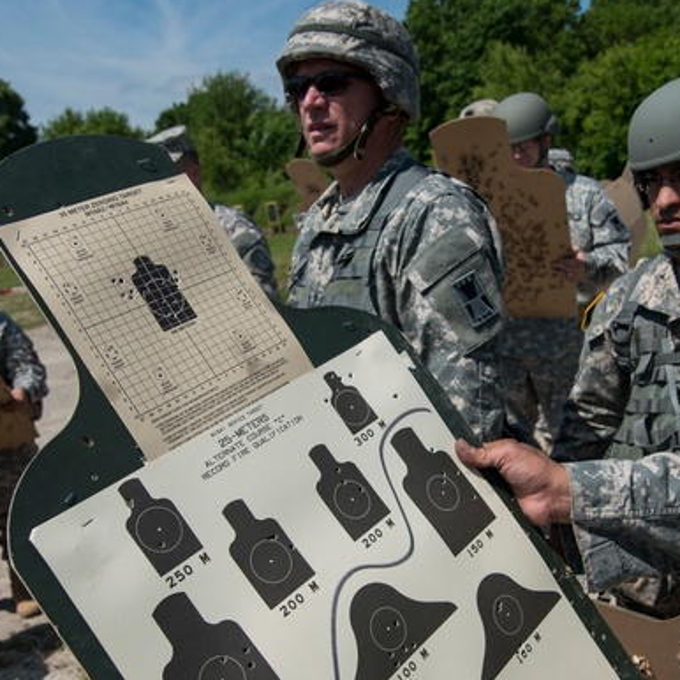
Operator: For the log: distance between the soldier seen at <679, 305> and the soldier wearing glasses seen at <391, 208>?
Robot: Close to 0.48 m.
